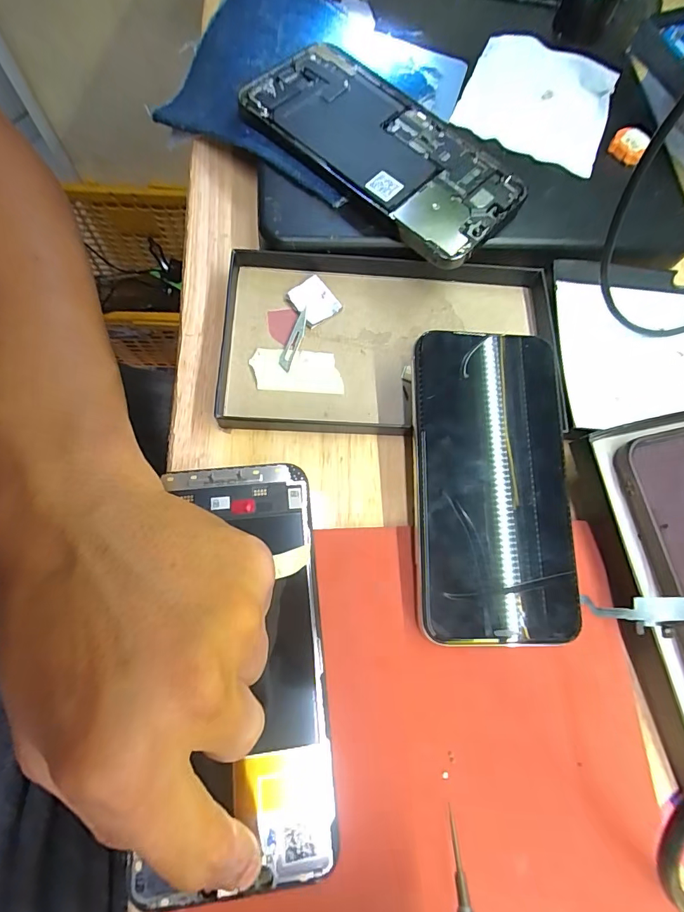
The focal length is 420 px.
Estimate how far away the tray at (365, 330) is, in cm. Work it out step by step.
Endpoints: (222, 332), (556, 352)
True size ≈ 17.9 cm
Size in the image = √((556 − 222)² + (352 − 332)²) = 335 px
Distance from the camera = focal length × true size / size in the image = 420 × 17.9 / 335 = 22.4 cm
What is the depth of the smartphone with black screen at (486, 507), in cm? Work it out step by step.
Endpoints: (478, 334), (502, 645)
True size ≈ 14.0 cm
Size in the image = √((502 − 478)² + (645 − 334)²) = 312 px
Distance from the camera = focal length × true size / size in the image = 420 × 14.0 / 312 = 18.8 cm
